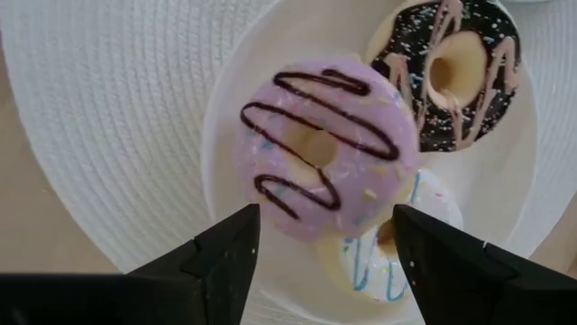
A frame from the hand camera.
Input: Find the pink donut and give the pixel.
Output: 325,148
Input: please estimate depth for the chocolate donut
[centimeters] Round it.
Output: 15
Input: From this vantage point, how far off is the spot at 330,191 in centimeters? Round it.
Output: 12
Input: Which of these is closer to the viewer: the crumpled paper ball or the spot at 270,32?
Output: Not in this picture
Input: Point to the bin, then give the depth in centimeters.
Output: Bin not visible
